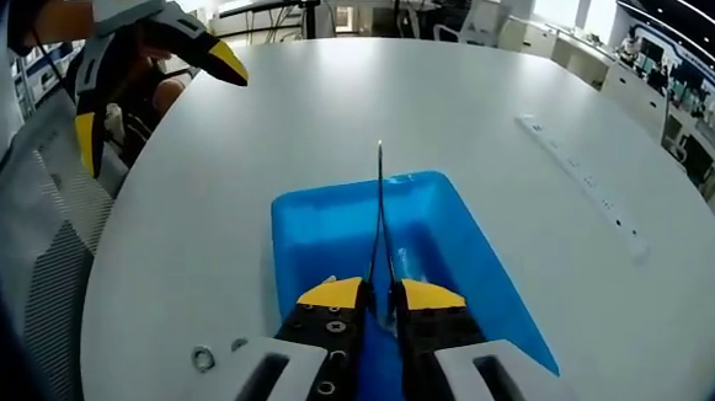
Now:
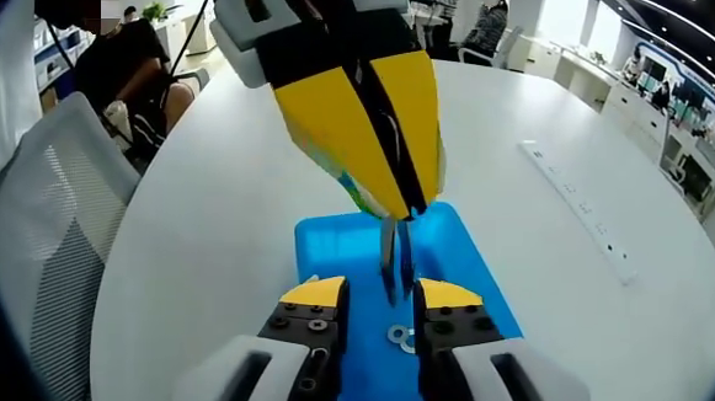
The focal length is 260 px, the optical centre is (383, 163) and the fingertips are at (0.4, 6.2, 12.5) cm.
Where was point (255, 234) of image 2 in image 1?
[240, 213]
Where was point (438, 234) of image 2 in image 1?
[432, 205]
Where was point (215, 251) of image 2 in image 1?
[200, 231]
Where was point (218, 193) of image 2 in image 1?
[204, 175]
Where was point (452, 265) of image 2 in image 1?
[447, 238]
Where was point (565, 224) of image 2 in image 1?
[569, 198]
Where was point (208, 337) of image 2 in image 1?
[192, 320]
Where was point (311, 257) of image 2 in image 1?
[290, 232]
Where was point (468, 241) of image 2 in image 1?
[465, 213]
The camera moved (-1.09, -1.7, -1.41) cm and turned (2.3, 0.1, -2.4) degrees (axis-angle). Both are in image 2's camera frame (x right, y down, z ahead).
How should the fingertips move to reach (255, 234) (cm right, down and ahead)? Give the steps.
In image 1: (240, 213)
Lens distortion: too large to triangulate
Estimated depth ≈ 21.1 cm
Right of the camera ≈ -11.7 cm
Down from the camera ≈ 6.5 cm
From the fingertips = (right, down, depth) - fingertips = (-11.7, 6.5, 21.1) - (0.4, 6.2, 12.5) = (-12.1, 0.3, 8.6) cm
Is that point where the fingertips would close? no
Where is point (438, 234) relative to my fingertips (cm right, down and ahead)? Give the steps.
In image 1: (432, 205)
Lens distortion: too large to triangulate
Estimated depth ≈ 20.8 cm
Right of the camera ≈ 4.6 cm
Down from the camera ≈ 5.9 cm
From the fingertips = (right, down, depth) - fingertips = (4.6, 5.9, 20.8) - (0.4, 6.2, 12.5) = (4.2, -0.3, 8.3) cm
Is that point where the fingertips would close? no
